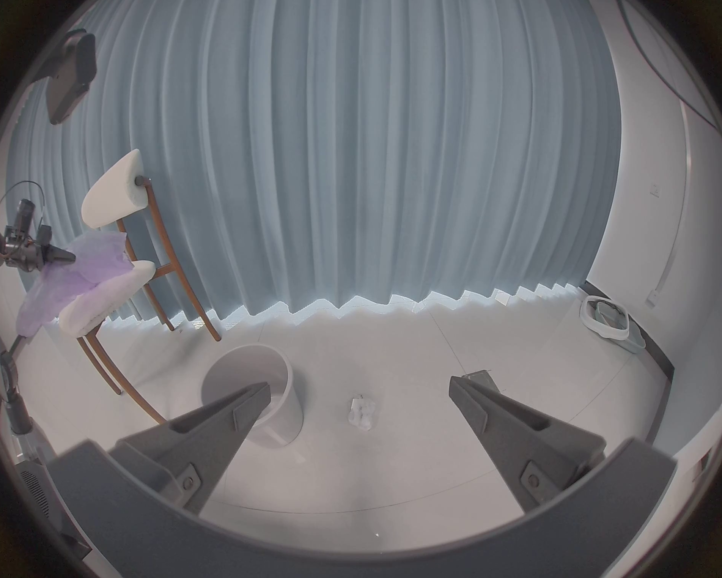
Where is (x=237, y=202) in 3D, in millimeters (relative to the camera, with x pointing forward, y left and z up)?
(612, 454, 319)

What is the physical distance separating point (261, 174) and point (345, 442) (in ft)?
2.908

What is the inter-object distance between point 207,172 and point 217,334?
0.674 metres

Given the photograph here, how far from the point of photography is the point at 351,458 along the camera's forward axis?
16.63 inches

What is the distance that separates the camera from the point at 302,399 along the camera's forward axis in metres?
0.567

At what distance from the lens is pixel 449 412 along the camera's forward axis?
52.0cm

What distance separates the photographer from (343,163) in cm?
59.1

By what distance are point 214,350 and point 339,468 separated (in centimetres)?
68.2

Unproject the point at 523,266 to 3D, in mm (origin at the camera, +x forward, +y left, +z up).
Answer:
(880, -888, 121)

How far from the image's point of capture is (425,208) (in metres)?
0.725

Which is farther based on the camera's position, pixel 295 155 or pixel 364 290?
pixel 364 290

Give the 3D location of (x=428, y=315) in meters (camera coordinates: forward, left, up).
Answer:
(0.906, -0.325, -0.128)

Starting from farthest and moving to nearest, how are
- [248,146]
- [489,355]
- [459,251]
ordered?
[459,251]
[489,355]
[248,146]

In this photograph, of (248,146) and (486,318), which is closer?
(248,146)

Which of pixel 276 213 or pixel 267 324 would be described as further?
pixel 267 324

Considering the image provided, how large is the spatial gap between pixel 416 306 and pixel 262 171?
88.3 centimetres

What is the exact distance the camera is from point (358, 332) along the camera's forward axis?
32.53 inches

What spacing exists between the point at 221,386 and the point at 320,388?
310 mm

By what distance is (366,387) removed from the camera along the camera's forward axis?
23.99 inches

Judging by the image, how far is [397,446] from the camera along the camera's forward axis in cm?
44.8

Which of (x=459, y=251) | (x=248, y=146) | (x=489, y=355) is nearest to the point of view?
(x=248, y=146)

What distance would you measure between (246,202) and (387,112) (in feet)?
1.961

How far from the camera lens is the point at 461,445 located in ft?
1.403
